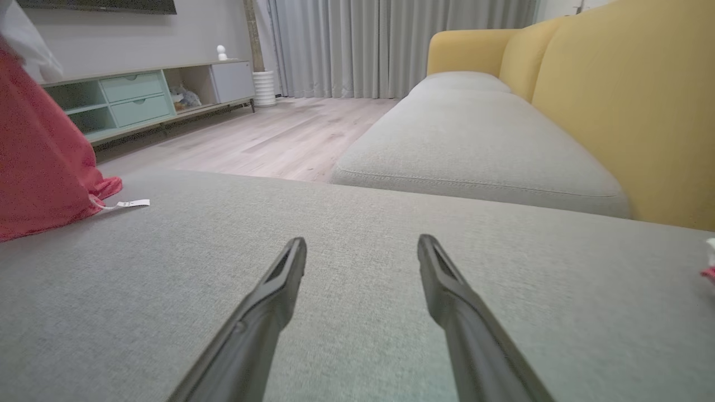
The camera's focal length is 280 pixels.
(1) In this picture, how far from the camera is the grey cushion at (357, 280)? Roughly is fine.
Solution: 21cm
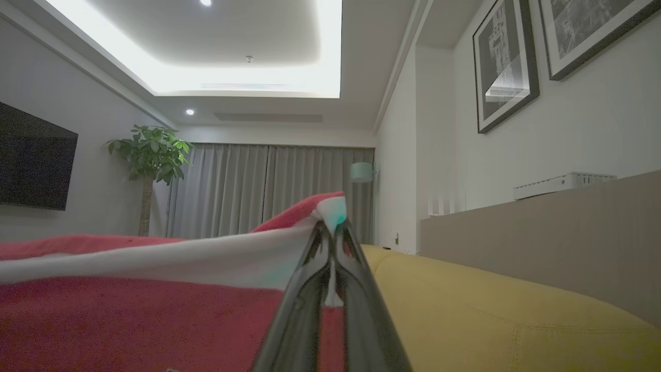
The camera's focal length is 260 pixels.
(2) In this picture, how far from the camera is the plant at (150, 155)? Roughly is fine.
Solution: 283cm
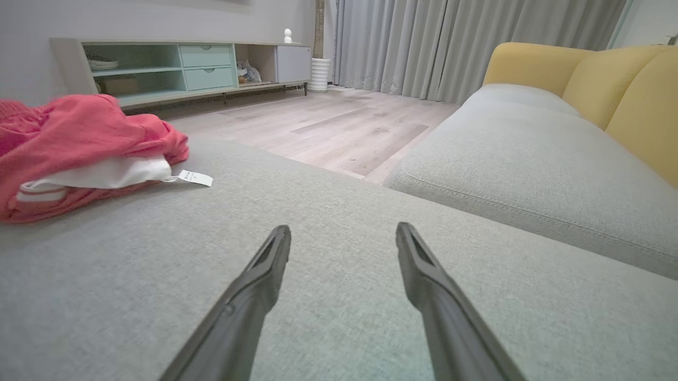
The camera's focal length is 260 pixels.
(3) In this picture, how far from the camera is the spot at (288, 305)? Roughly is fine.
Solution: 17cm
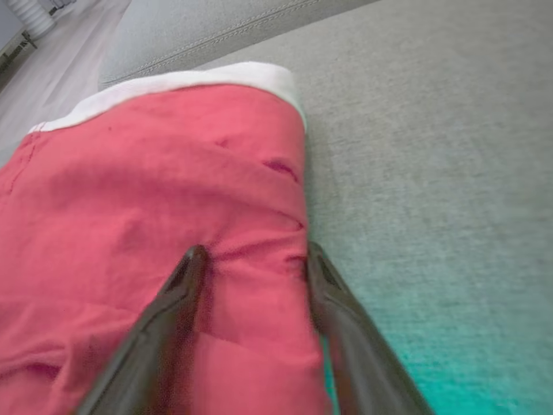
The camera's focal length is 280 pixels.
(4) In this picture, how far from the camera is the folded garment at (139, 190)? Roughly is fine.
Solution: 10cm
